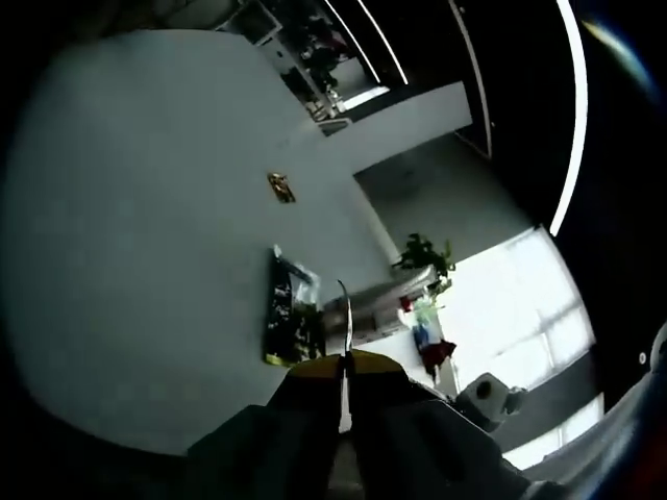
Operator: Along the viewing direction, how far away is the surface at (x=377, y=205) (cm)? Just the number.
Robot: 337.5
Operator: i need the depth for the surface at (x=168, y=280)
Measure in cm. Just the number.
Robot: 14.2
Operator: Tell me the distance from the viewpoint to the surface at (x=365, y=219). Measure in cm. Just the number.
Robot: 102.9
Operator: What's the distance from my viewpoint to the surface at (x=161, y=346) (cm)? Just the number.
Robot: 11.2
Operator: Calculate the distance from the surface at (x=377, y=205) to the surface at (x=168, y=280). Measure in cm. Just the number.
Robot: 339.6
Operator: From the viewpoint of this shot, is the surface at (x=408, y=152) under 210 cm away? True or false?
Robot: false
